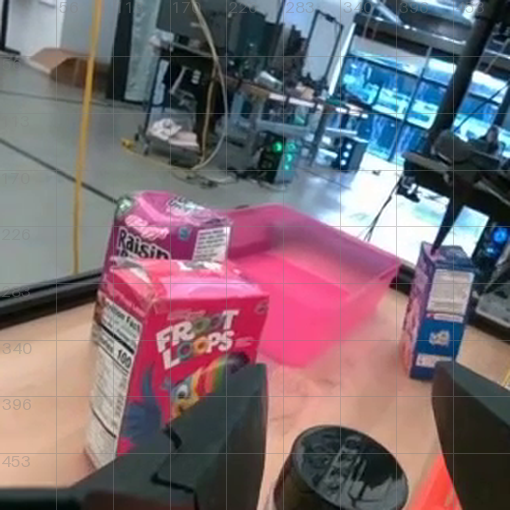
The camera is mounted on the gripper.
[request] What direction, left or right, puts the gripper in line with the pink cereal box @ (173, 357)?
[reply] Left.
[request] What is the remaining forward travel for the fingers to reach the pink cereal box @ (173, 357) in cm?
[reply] 12.7 cm.
